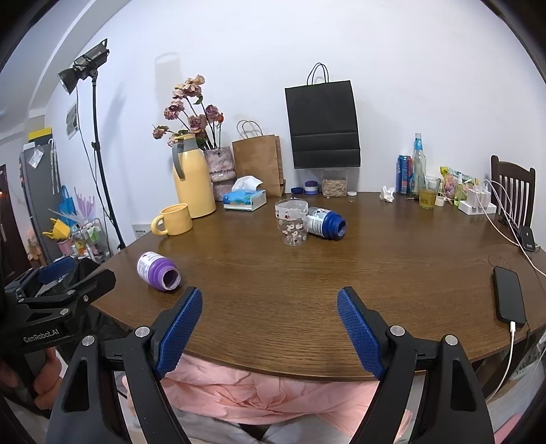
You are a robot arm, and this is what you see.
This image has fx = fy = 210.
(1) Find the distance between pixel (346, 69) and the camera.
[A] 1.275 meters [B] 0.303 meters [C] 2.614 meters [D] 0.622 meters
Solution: [D] 0.622 meters
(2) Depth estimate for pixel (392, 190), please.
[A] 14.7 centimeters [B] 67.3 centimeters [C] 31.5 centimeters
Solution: [B] 67.3 centimeters
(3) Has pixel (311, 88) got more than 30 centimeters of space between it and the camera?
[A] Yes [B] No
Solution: [A] Yes
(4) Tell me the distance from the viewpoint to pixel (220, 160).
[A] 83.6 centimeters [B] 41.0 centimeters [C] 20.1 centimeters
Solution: [A] 83.6 centimeters
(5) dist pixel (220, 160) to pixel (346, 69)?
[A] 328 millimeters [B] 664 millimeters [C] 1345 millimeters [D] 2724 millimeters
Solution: [B] 664 millimeters
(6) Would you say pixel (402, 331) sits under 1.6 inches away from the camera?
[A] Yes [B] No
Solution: [B] No
